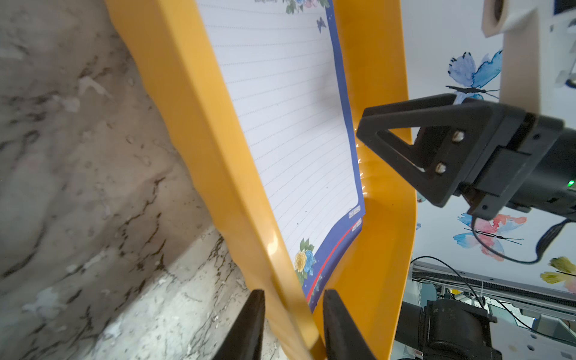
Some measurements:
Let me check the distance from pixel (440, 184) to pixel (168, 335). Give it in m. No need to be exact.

0.18m

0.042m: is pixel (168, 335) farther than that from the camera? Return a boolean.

True

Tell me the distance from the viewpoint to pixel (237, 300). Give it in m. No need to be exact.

Depth: 0.14m.

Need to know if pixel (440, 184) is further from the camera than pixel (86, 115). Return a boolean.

True

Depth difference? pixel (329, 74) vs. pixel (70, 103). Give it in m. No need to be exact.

I'd say 0.10m.

